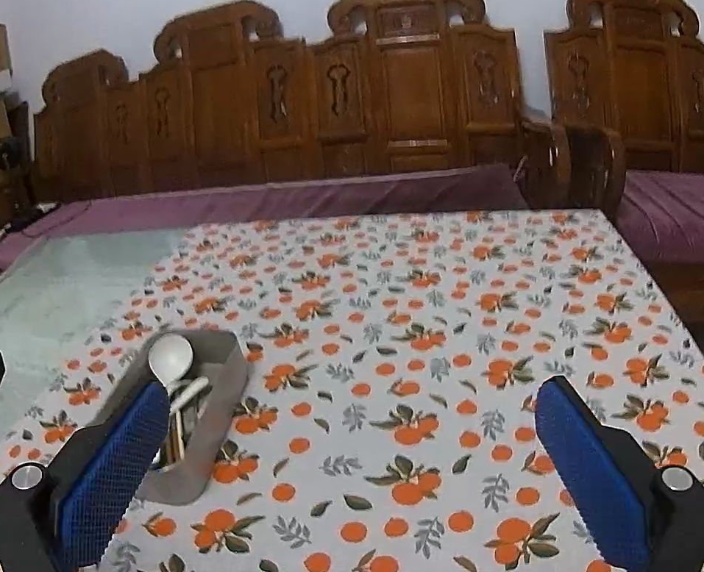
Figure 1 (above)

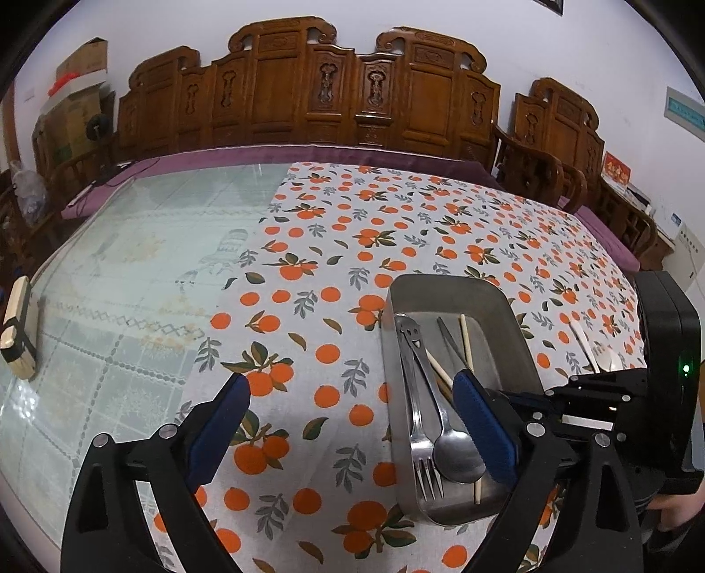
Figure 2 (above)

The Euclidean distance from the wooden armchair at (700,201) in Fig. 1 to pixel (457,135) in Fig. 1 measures 79 centimetres.
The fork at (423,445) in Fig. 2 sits 19 centimetres from the camera.
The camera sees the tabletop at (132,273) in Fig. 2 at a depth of 30 centimetres.
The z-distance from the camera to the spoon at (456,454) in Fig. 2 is 18 centimetres.
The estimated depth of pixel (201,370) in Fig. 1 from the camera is 53 centimetres.
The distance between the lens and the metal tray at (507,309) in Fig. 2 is 23 centimetres.
